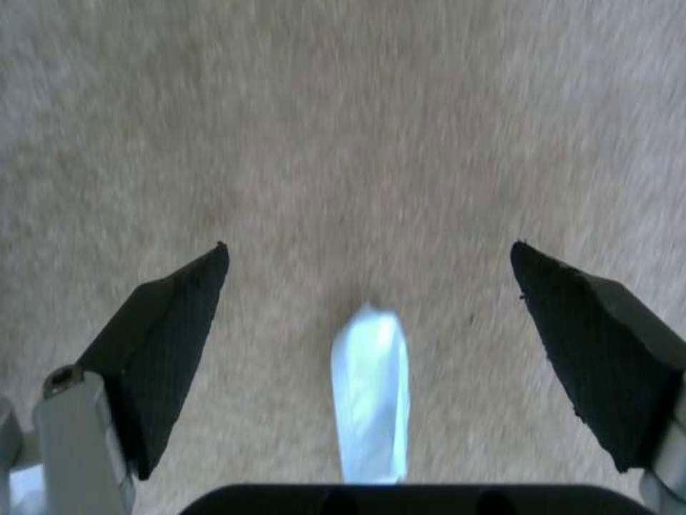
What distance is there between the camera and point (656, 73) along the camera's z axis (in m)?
0.274

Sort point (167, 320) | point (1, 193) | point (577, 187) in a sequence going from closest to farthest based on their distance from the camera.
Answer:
point (167, 320)
point (1, 193)
point (577, 187)

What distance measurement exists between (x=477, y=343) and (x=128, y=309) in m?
0.254

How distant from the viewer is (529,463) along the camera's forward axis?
30.5 cm

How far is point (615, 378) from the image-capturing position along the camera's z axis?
8.1cm

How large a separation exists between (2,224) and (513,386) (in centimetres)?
38.1

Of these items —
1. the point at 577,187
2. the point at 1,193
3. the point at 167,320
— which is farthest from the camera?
the point at 577,187

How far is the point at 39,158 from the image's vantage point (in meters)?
0.220

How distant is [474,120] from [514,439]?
20.5 centimetres

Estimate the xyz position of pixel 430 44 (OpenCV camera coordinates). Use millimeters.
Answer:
(61, -114, 244)

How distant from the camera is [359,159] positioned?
250mm

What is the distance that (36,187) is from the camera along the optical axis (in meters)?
0.222

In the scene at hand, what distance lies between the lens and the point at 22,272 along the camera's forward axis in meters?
0.226

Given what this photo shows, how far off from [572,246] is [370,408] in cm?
20.0

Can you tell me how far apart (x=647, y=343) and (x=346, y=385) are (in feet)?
0.547

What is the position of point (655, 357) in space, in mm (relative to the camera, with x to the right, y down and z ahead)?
(65, 15, 72)

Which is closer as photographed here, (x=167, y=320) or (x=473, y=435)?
(x=167, y=320)

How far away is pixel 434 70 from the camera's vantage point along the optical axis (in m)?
0.248

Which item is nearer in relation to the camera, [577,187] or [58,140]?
[58,140]

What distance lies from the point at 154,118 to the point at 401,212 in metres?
0.177

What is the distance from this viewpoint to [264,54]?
230mm

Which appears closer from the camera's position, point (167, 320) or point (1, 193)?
point (167, 320)

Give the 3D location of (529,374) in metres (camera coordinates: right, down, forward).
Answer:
(0.157, 0.073, 0.293)
